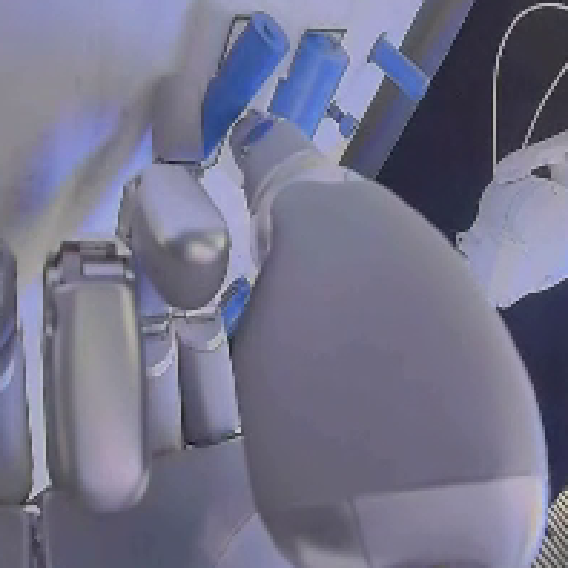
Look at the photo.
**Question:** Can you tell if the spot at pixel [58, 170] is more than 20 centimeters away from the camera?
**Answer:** no

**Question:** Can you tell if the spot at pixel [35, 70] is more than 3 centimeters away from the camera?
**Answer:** yes

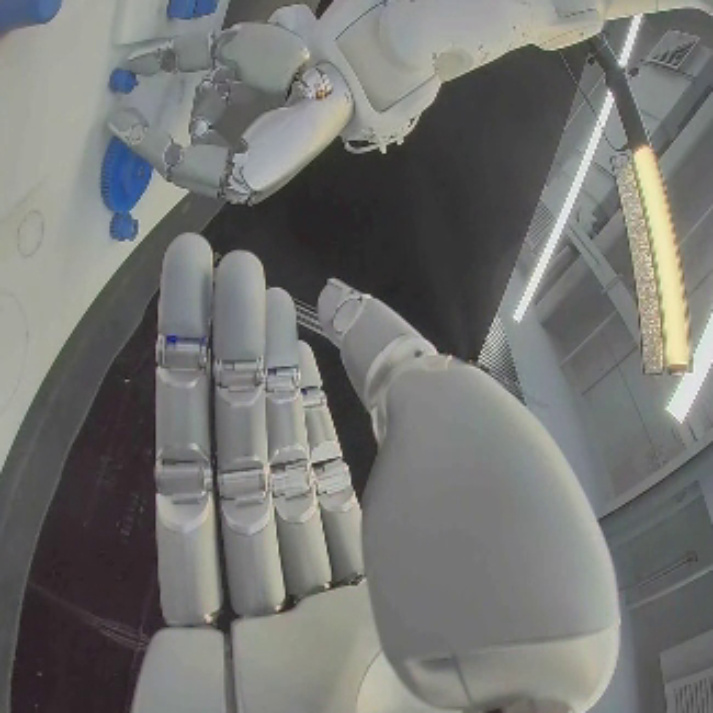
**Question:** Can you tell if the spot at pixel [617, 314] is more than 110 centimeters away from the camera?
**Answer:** yes

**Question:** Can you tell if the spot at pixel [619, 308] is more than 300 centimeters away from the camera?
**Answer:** no

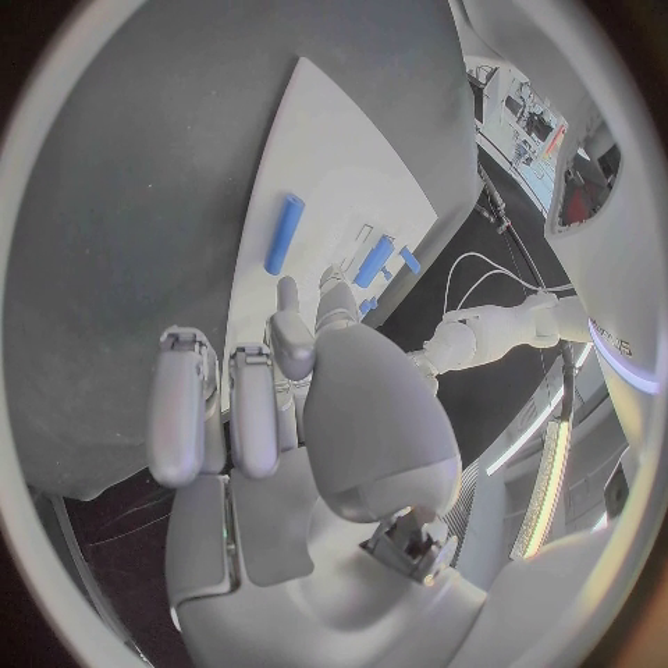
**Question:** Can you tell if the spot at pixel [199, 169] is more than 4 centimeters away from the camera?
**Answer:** yes

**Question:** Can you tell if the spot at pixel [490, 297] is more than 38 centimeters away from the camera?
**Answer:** yes

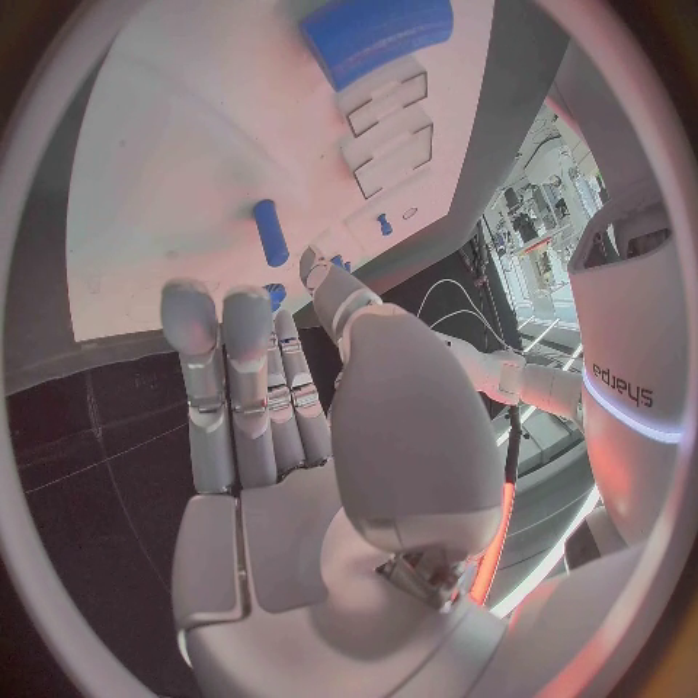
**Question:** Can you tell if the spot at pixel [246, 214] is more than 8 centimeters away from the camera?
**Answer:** yes

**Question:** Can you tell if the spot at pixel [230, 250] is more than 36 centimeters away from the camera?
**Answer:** no

